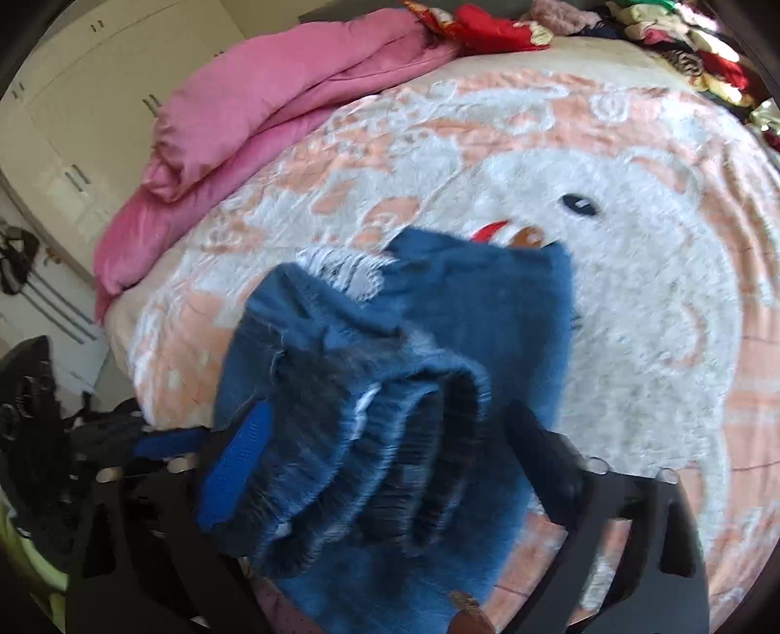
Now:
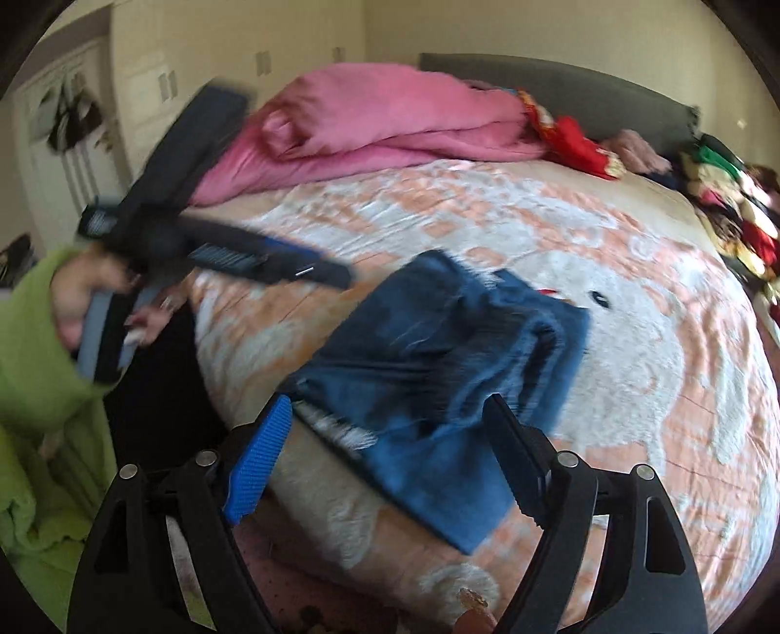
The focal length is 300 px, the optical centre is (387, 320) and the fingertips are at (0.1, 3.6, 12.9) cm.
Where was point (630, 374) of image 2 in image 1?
[662, 338]
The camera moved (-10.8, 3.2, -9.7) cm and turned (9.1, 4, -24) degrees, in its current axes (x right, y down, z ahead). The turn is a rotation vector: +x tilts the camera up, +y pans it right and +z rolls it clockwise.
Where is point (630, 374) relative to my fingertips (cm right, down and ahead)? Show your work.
In image 1: (662, 338)
Lens distortion: too large to triangulate
Depth ≈ 20.7 cm
Right of the camera ≈ 22.6 cm
Down from the camera ≈ 5.1 cm
From the fingertips = (right, down, depth) - fingertips = (22.6, 5.1, 20.7) - (0.1, 3.6, 12.9) = (22.5, 1.5, 7.8) cm
Would closing now pinch that exact spot? no
